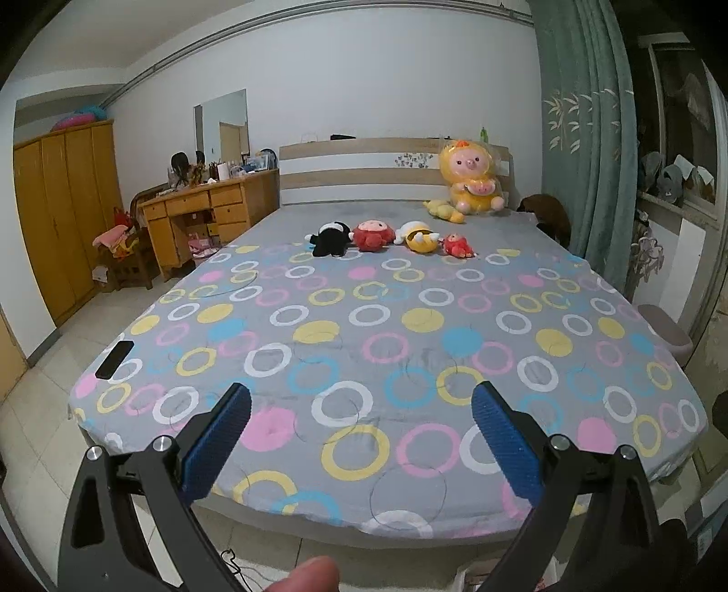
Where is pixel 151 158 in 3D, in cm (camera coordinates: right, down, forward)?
(-226.0, -158.3, 204.8)

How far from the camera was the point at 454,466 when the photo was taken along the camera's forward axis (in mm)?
355

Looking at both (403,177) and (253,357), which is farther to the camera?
(403,177)

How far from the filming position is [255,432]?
42.3 centimetres

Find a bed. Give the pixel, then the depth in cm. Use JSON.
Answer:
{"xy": [387, 328], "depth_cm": 67.8}

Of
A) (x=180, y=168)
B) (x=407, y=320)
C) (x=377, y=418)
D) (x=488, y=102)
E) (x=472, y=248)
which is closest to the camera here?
(x=377, y=418)

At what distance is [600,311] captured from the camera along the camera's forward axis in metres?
0.665

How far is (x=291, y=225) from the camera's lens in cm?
156.3

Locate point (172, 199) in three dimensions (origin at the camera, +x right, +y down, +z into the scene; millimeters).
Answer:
(-1474, -830, 1702)

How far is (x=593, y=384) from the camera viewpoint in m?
0.443

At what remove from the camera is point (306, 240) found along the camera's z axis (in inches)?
51.08

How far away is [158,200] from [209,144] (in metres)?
0.708

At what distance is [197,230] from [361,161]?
57.54 inches

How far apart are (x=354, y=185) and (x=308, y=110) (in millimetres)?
754

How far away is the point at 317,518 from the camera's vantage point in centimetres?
29.8

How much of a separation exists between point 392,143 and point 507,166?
87.7 cm

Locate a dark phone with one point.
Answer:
(115, 359)

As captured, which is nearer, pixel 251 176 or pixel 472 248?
pixel 472 248

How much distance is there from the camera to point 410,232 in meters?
1.089
